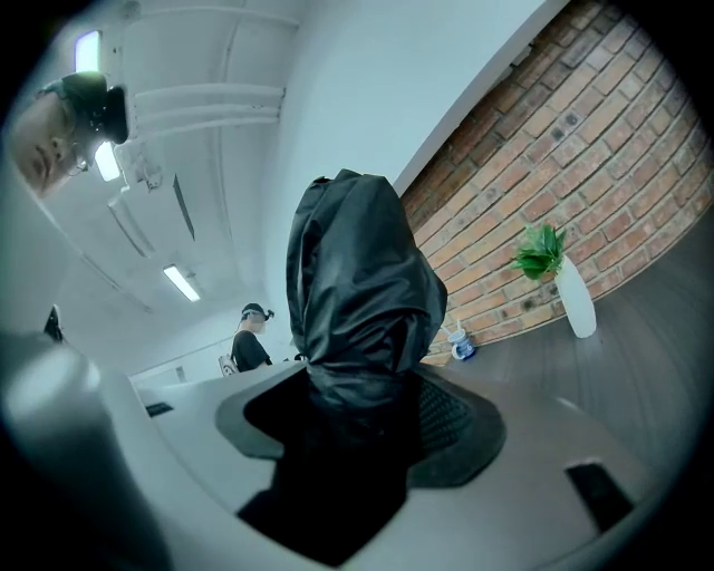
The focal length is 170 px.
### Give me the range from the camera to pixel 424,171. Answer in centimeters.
54.7

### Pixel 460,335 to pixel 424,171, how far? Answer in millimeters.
634

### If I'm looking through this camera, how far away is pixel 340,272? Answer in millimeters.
89

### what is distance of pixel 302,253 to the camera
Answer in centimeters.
9.6

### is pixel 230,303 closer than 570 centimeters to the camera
Yes.

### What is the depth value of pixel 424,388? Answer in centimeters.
7.9

